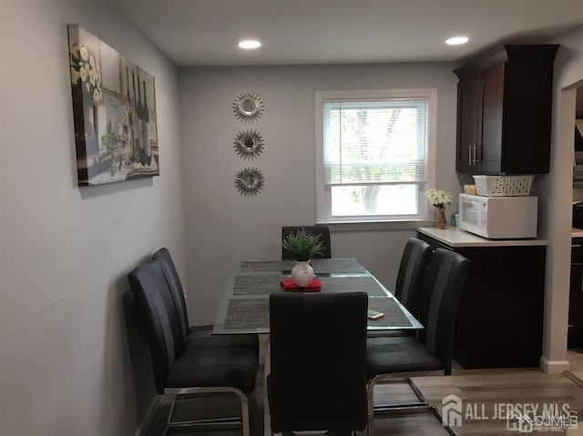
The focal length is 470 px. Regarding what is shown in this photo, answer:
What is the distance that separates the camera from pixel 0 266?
1315mm

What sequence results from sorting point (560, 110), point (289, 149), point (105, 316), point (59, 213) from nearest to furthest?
point (59, 213) < point (105, 316) < point (560, 110) < point (289, 149)

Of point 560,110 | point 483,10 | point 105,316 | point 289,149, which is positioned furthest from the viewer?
point 289,149

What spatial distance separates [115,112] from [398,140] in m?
2.66

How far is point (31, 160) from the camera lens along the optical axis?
1.50 metres

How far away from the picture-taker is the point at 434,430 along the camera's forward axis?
2738 millimetres

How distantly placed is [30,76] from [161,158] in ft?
6.03

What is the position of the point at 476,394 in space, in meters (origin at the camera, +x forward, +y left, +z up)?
(3.13, -1.24, -1.18)

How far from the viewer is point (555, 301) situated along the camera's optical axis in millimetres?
3379

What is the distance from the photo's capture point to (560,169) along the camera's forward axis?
3.29 m

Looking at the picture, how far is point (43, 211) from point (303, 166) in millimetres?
2801

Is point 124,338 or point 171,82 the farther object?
point 171,82

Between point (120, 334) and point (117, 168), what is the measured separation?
0.83m

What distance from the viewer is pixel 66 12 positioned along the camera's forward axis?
5.91ft

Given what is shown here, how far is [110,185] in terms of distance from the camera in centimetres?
223

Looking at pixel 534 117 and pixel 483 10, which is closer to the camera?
pixel 483 10

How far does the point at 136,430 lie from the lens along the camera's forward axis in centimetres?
259

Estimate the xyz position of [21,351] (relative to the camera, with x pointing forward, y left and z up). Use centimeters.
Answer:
(142, 82, -40)

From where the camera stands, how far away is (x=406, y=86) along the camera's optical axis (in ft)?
13.5

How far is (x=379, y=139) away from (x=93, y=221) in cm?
281

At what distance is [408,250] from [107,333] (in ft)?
6.64

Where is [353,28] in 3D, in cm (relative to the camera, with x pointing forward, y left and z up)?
(294, -39, 119)

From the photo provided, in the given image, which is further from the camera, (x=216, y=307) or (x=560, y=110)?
(x=216, y=307)
